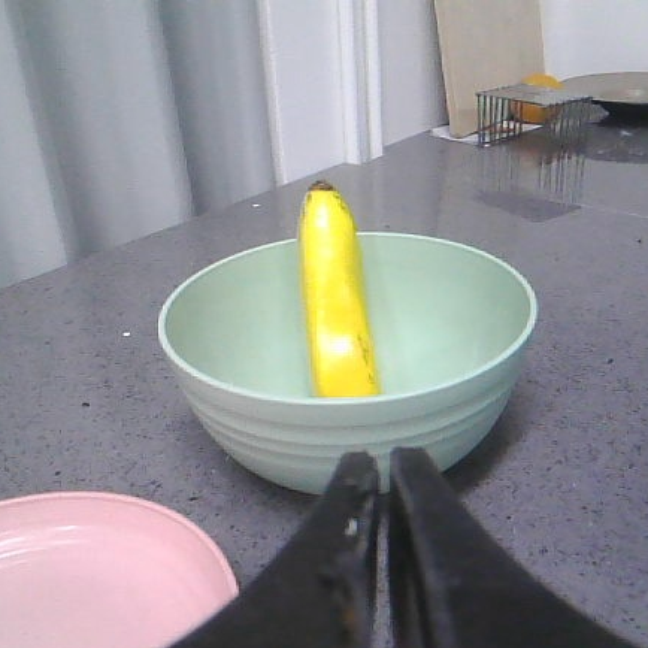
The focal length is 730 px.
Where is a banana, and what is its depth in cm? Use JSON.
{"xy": [333, 299], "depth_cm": 43.1}
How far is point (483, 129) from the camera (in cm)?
101.4
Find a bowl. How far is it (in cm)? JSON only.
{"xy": [445, 336], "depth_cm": 45.9}
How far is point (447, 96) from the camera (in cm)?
98.9
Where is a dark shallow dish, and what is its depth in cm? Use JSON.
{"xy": [644, 93], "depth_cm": 111.3}
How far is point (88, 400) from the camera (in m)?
0.470
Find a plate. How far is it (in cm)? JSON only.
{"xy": [41, 603], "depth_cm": 32.4}
